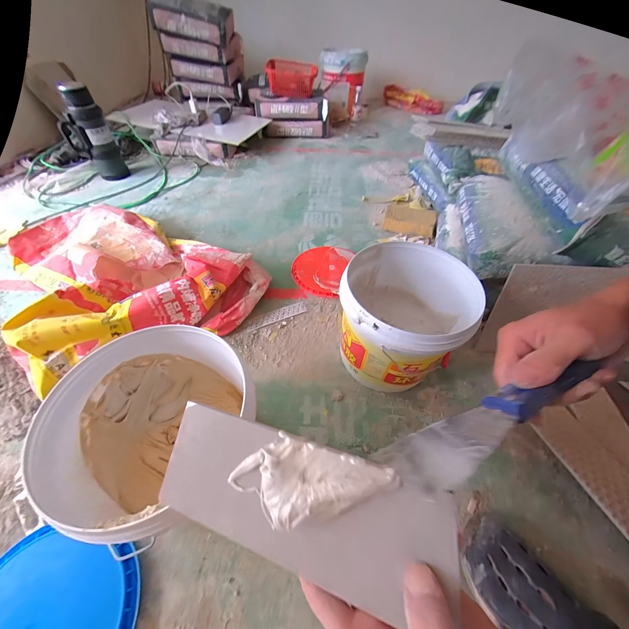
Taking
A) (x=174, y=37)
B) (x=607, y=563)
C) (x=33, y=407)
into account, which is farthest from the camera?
(x=174, y=37)

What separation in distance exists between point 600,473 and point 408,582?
0.558m

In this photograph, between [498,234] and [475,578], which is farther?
[498,234]

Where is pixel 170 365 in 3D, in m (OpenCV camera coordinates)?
(-0.256, 0.090, 0.477)

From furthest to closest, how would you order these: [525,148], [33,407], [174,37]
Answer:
[174,37]
[525,148]
[33,407]

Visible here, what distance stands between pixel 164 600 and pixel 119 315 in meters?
0.490

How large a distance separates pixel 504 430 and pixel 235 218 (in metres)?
1.068

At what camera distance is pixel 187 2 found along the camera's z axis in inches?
59.22

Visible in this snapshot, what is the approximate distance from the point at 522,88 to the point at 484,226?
0.895 feet

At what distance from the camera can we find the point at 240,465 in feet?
0.737

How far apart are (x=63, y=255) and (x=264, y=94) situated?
163.5cm

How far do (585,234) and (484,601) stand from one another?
641 mm

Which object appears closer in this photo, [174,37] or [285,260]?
[285,260]

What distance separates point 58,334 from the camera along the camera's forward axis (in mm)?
524

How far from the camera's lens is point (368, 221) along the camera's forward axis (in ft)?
3.443

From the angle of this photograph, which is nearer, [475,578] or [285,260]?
[475,578]

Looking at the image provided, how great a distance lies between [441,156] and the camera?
976 mm

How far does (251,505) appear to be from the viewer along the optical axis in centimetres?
21.3

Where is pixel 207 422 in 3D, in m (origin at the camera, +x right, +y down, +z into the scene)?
(-0.097, 0.097, 0.241)

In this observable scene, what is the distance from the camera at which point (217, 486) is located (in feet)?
0.742

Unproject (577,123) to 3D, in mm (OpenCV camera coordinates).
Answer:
(513, -374, 523)

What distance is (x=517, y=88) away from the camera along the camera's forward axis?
497 millimetres

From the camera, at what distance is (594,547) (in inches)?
17.55
